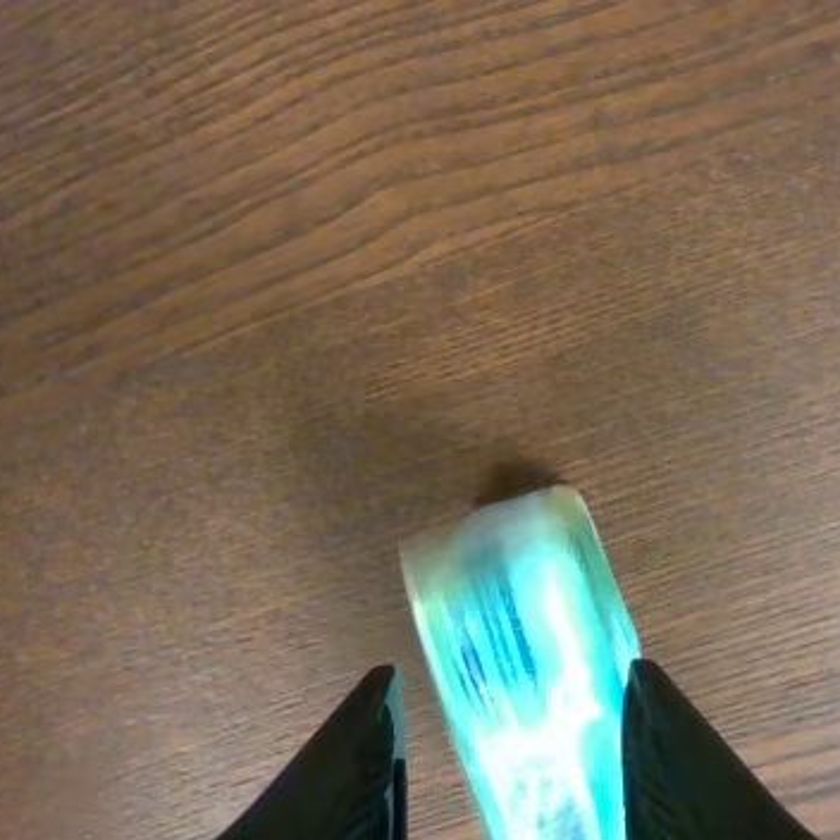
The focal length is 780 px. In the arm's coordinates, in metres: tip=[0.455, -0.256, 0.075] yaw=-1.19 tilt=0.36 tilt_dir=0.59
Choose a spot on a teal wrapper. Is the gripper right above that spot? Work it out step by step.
Teal wrapper: at (526, 628)
Spot straight below the gripper: (530, 622)
Gap right in the picture ≈ 0.000 m
Gap up in the picture ≈ -0.001 m
Picture right, in the arm's axes = (cos(yaw), sin(yaw)) = (cos(-1.19), sin(-1.19)) = (0.372, -0.928)
Picture up, in the arm's axes = (-sin(yaw), cos(yaw)) = (0.928, 0.372)
Move = gap right × picture right + gap up × picture up = 0.000 × (0.372, -0.928) + (-0.001) × (0.928, 0.372) = (-0.001, 0.000) m
Target = tip + move = (0.455, -0.256) + (-0.001, 0.000) = (0.454, -0.256) m
Distance to move = √((-0.001)² + 0.000²) = 0.001 m
Lined up (within 0.02 m)? 0.001 < 0.02, so yes
